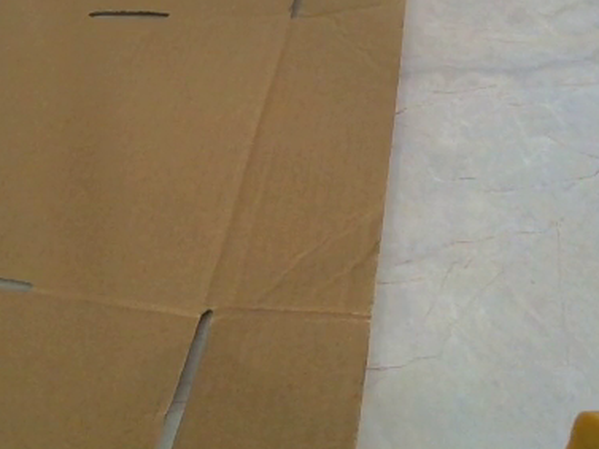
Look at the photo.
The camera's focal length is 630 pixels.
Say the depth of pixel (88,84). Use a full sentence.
Pixel (88,84) has a depth from the camera of 0.253 m.
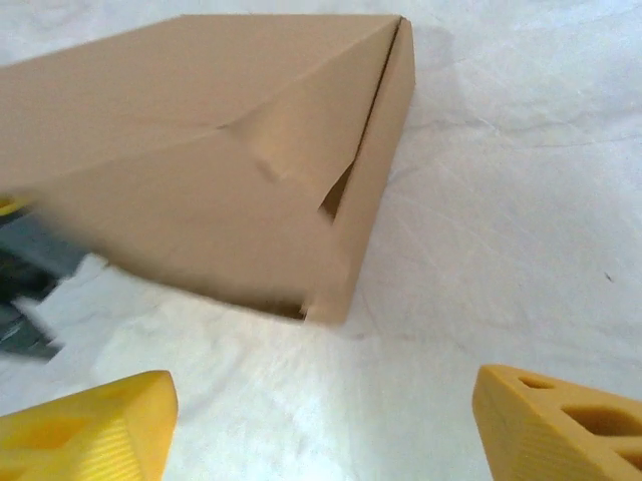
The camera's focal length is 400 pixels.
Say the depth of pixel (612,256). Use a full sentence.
Pixel (612,256) has a depth from the camera of 0.183 m.
